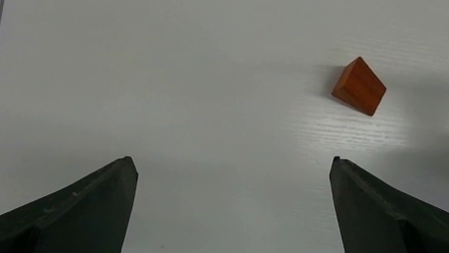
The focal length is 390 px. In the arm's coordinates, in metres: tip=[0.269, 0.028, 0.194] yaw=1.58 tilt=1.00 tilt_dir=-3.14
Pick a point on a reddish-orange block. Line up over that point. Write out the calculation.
Reddish-orange block: pixel (358, 87)
Going straight down, the gripper lands at: (237, 167)
Offset right in the picture ≈ 0.101 m
Offset up in the picture ≈ 0.064 m
Picture right, in the arm's axes = (cos(yaw), sin(yaw)) = (cos(1.58), sin(1.58)) = (-0.009, 1.000)
Picture up, in the arm's axes = (-sin(yaw), cos(yaw)) = (-1.000, -0.009)
Move = offset right * picture right + offset up * picture up = 0.101 * (-0.009, 1.000) + 0.064 * (-1.000, -0.009) = (-0.065, 0.100) m
New position = tip + move = (0.269, 0.028) + (-0.065, 0.100) = (0.204, 0.128) m
Length of the move = sqrt((-0.065)^2 + 0.100^2) = 0.119 m
Already lined up (within 0.02 m)? 0.119 >= 0.02, so no
